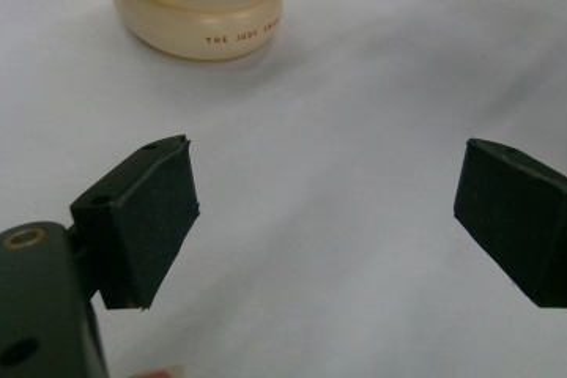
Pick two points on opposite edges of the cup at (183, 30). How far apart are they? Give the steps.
True size ≈ 8.4 cm
Edge pixels: (131, 30), (274, 30)
Apparent size = 274 − 131 = 143 px
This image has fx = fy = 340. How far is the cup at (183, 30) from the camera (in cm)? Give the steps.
Depth = focal length × true size ÷ apparent size = 340 × 8.4 ÷ 143 = 20.0 cm
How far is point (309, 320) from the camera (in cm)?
14.0
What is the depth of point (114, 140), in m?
0.167
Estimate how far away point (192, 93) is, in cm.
19.5
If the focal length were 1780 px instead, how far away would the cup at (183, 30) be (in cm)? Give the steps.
Depth = focal length × true size ÷ apparent size = 1780 × 8.4 ÷ 143 = 104.6 cm
